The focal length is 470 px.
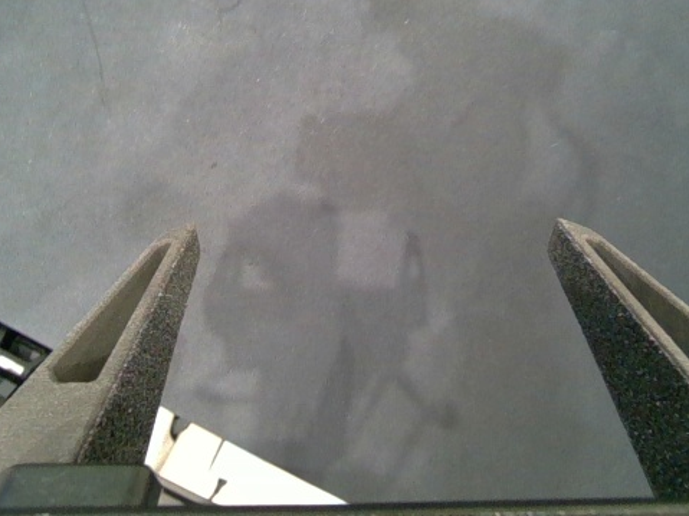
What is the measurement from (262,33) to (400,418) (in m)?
0.238

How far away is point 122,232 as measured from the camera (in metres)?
0.258

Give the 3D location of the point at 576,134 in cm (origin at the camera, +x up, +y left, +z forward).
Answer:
(7.3, -13.6, 27.6)

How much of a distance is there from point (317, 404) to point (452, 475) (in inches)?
3.92

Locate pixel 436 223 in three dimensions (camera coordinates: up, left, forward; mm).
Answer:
(20, -54, 275)

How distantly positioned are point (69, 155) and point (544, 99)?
268 millimetres

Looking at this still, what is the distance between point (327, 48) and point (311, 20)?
1.7 centimetres

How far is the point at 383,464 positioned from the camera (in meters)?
0.292

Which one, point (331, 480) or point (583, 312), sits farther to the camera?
point (331, 480)

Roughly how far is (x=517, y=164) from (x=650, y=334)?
206 mm

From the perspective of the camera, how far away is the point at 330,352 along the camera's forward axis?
0.280m

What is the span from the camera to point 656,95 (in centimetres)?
27.7

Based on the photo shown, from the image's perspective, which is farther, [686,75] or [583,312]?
[686,75]

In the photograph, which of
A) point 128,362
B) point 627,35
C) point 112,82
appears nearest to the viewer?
point 128,362

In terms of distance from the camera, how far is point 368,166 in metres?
0.267

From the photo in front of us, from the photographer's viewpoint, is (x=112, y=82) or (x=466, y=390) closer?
(x=112, y=82)

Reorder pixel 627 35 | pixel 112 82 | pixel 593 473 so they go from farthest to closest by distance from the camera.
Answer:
pixel 593 473 → pixel 627 35 → pixel 112 82

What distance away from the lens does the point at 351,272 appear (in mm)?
274

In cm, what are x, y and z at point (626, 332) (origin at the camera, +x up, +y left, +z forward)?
(-1.5, -5.6, 9.3)

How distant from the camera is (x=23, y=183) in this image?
0.819ft

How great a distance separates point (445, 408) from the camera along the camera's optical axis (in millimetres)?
291

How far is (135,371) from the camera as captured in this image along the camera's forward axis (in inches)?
3.27

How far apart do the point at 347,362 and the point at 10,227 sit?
0.204 metres
